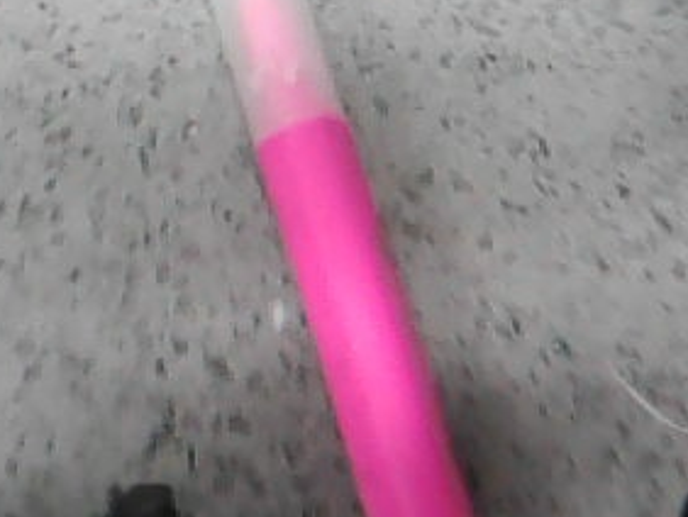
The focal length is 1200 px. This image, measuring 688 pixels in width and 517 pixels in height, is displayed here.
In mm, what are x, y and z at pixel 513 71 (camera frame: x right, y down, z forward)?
(29, -32, 203)

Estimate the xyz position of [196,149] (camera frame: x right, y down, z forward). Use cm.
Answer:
(-2.4, -1.8, 19.7)

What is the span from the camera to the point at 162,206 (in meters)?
0.194

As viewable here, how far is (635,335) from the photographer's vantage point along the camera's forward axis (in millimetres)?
194

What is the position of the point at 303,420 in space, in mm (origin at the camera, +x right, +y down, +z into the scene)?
(-6, 25, 189)

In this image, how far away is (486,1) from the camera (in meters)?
0.205

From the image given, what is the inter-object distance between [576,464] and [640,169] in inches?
2.00

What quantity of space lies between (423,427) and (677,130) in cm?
7.0

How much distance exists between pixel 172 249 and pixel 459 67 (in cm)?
5.7

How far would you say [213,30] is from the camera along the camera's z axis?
201 mm

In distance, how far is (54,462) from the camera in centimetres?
18.5

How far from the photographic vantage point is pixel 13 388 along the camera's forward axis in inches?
7.34

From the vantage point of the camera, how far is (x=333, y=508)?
186 mm

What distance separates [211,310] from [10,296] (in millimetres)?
30

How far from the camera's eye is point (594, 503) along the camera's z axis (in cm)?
18.9

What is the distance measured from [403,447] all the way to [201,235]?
0.158 ft

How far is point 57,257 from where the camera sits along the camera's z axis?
191 mm

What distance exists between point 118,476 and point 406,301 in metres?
0.051
